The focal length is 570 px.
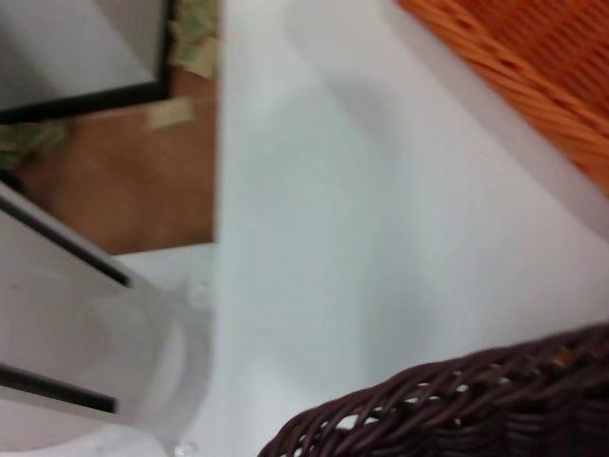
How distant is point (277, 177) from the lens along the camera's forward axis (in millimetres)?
335

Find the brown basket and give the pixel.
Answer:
(457,405)

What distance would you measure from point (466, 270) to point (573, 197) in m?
0.063

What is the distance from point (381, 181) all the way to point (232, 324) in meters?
0.111

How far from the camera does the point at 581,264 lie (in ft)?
0.883

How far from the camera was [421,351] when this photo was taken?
10.70 inches

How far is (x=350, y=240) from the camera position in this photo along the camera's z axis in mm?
306

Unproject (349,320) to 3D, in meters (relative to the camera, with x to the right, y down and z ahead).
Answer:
(0.019, 0.045, 0.288)

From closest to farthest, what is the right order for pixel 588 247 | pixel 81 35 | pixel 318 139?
pixel 588 247, pixel 318 139, pixel 81 35

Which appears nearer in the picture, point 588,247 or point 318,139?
point 588,247

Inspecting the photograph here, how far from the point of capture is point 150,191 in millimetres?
1014

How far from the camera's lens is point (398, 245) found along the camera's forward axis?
29.8cm

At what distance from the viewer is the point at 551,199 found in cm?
28.6

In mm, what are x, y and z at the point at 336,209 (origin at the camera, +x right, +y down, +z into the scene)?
(14, -11, 316)

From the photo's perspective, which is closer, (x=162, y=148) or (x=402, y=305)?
(x=402, y=305)

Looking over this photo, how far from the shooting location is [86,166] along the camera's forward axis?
1084 mm

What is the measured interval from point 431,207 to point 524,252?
0.051 meters

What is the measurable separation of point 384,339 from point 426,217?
0.221ft
